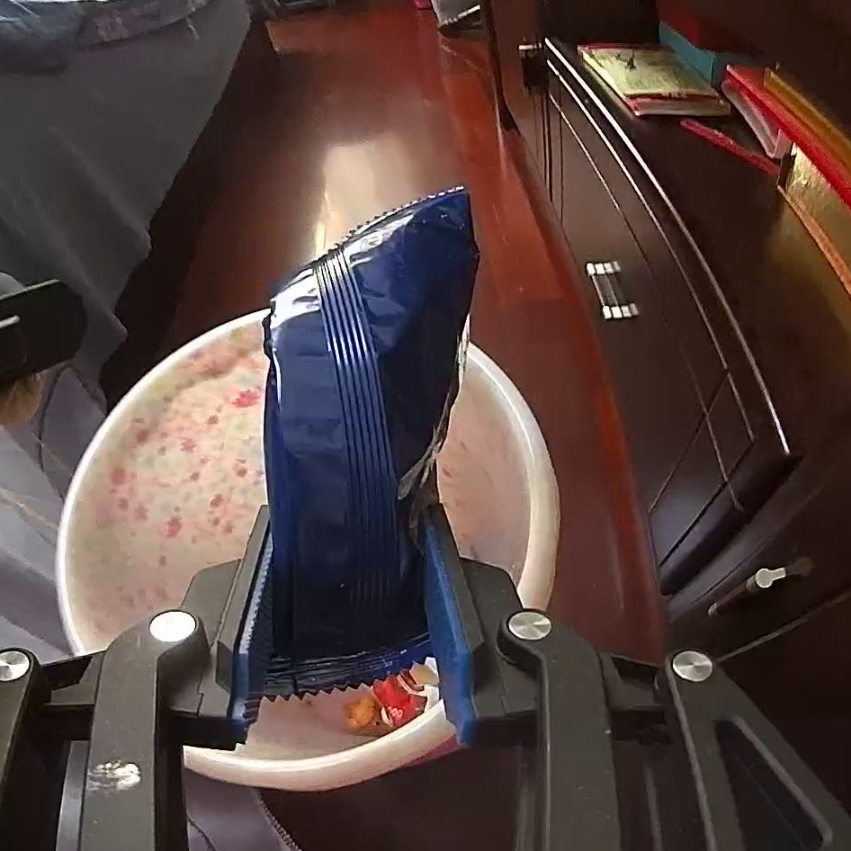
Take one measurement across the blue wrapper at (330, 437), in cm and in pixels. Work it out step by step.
True size ≈ 3.7 cm
Edges: (265, 429), (437, 451)
Size in pixels = sqrt((437 - 265)^2 + (451 - 429)^2) = 173 px
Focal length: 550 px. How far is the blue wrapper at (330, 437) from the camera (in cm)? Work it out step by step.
Depth = focal length * true size / size in pixels = 550 * 3.7 / 173 = 11.8 cm
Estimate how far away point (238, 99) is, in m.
1.534
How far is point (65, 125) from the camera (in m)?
0.660
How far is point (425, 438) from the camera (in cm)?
11.8
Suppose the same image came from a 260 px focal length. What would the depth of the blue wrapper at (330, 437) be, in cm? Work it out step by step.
Depth = focal length * true size / size in pixels = 260 * 3.7 / 173 = 5.6 cm
